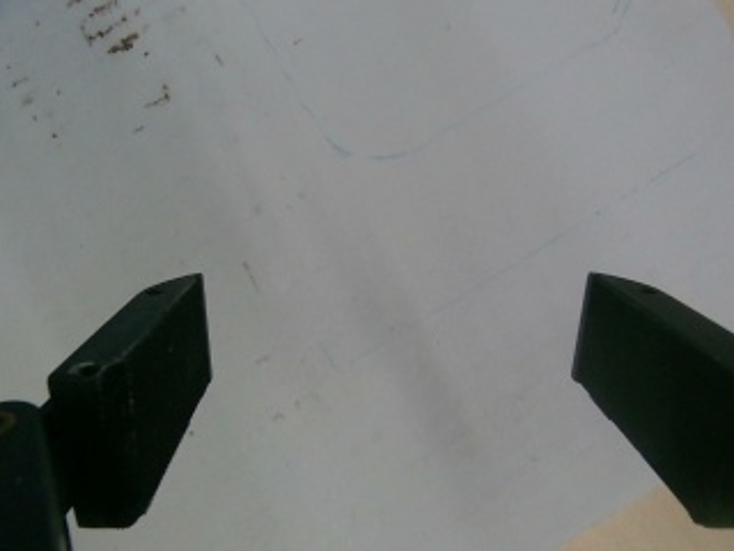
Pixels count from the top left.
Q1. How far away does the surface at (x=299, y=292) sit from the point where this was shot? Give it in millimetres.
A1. 233 mm

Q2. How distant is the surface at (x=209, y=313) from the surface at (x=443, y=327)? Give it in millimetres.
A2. 109 mm

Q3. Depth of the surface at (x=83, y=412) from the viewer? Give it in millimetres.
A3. 66 mm

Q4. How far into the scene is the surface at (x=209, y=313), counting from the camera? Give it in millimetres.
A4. 231 mm

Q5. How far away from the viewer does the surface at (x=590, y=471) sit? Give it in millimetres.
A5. 233 mm

